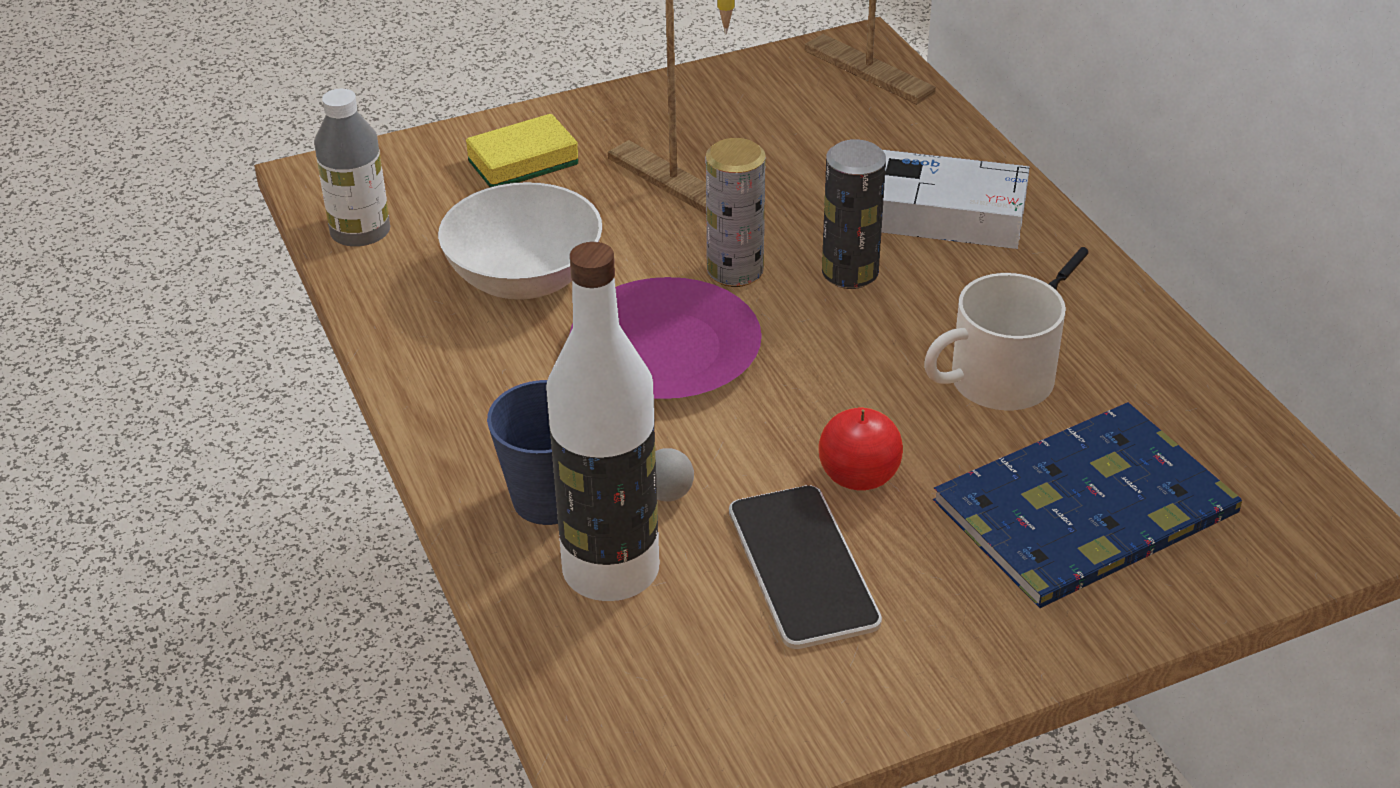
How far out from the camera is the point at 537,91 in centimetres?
317.6

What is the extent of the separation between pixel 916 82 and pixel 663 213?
343mm

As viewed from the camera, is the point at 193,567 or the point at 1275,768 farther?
the point at 193,567

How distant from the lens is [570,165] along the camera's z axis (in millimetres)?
1856

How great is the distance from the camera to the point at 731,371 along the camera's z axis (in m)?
1.592

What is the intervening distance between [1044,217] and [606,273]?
26.79 inches

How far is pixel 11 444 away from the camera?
2.505m

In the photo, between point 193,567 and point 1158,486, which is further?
point 193,567

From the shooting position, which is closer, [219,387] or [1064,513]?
[1064,513]

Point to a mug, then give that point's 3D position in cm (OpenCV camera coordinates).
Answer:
(999, 357), at (25.0, -3.0, 153.5)

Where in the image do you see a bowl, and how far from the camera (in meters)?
[518,238], 1.749 meters

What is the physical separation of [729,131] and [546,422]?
1.751 ft

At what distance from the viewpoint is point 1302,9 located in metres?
1.522

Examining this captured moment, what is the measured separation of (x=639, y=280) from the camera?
168.8 cm

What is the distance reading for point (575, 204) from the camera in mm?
1730

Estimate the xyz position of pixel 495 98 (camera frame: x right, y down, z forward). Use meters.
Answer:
(-0.351, -0.507, 3.160)

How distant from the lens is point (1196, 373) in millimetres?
1605

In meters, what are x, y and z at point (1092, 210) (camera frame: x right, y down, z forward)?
(0.408, -0.191, 1.914)

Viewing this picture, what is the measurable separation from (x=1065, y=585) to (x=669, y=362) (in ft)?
1.355
